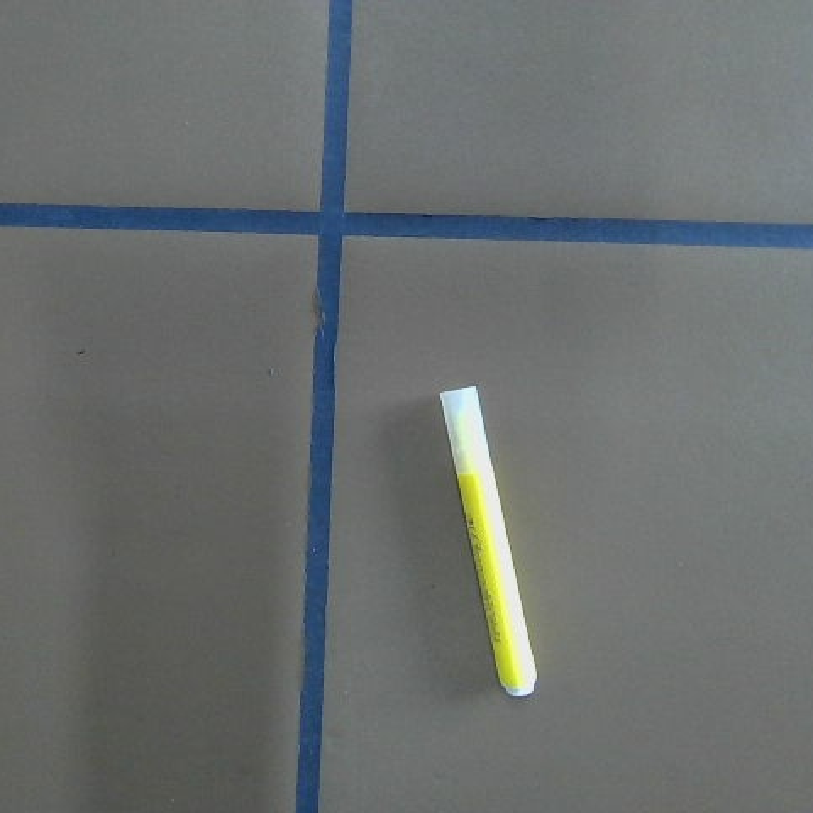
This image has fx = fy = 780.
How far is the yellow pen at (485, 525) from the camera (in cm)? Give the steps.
True span ≈ 13.4 cm
Edge pixels: (457, 391), (521, 695)
Span in the image = √((521 - 457)² + (695 - 391)²) = 311 px
Depth = focal length · true span / span in the image = 780 · 13.4 / 311 = 33.6 cm
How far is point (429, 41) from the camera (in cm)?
33.7
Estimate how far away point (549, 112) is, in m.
0.335
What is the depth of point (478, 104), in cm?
33.7
